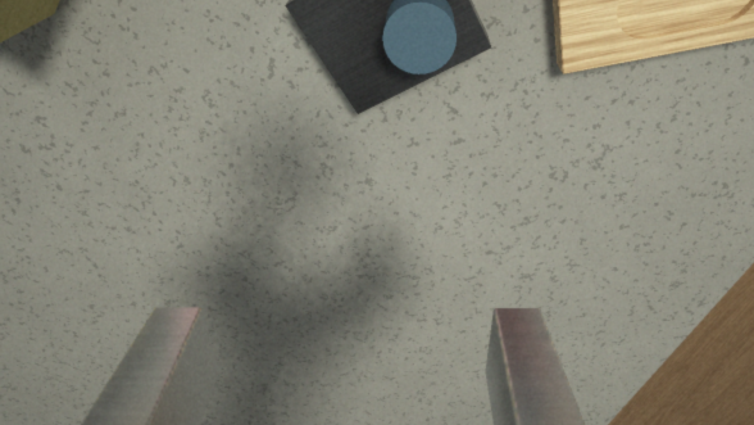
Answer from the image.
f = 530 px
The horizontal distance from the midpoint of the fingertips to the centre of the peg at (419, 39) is 2.0 centimeters.
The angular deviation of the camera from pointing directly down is 38 deg.
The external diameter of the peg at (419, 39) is 2.8 centimeters.
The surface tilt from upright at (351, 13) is 90 deg.
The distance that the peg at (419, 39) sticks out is 1.9 centimeters.
